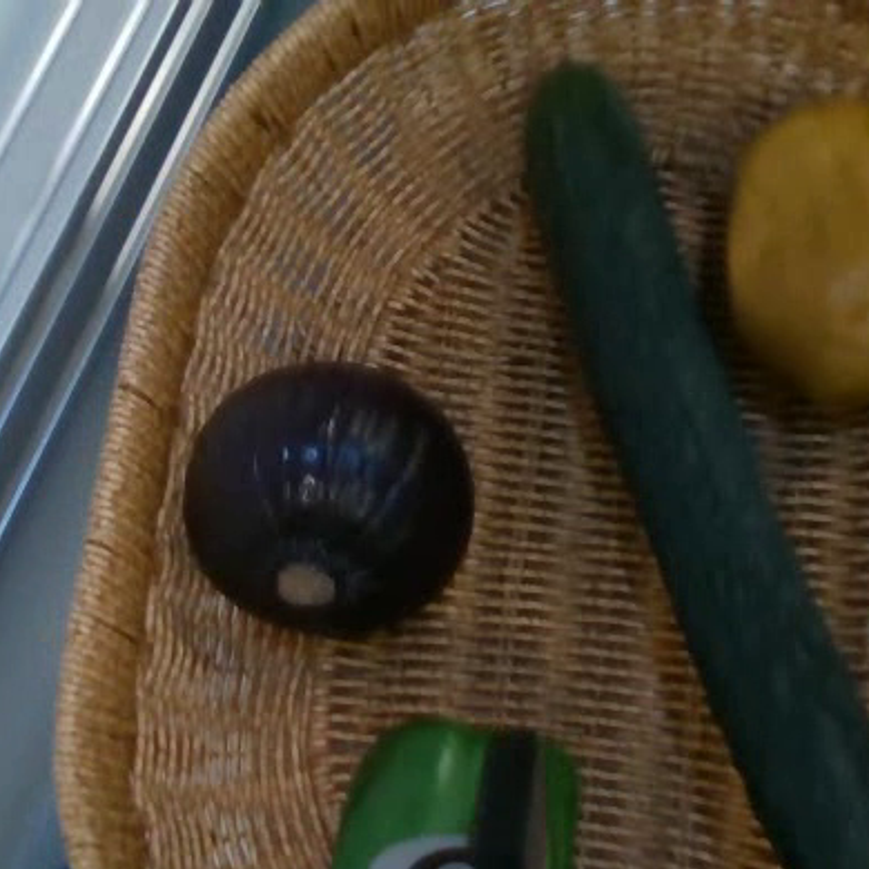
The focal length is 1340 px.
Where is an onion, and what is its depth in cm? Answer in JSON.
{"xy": [326, 493], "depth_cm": 35.6}
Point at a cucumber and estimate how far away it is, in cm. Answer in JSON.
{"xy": [727, 524], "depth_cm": 35.7}
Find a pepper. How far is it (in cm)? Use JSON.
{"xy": [453, 807], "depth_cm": 33.4}
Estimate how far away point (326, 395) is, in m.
0.364
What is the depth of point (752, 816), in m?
0.384
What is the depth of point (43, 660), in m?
0.468
